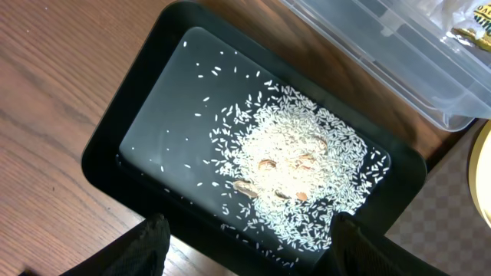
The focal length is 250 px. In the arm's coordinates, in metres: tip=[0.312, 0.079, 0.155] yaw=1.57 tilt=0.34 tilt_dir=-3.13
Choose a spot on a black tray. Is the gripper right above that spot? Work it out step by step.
Black tray: pixel (139, 191)
Where the gripper would land: (247, 152)
Error right in the image ≈ -0.112 m
Error up in the image ≈ -0.041 m
Image right, in the arm's axes = (cos(yaw), sin(yaw)) = (cos(1.57), sin(1.57)) = (0.001, 1.000)
Image up, in the arm's axes = (-sin(yaw), cos(yaw)) = (-1.000, 0.001)
Move = error right × image right + error up × image up = -0.112 × (0.001, 1.000) + (-0.041) × (-1.000, 0.001) = (0.041, -0.112) m
Target = tip + move = (0.312, 0.079) + (0.041, -0.112) = (0.353, -0.033) m
Length of the move = √(0.041² + (-0.112)²) = 0.119 m
Lined up (within 0.02 m)? 0.119 ≥ 0.02, so no
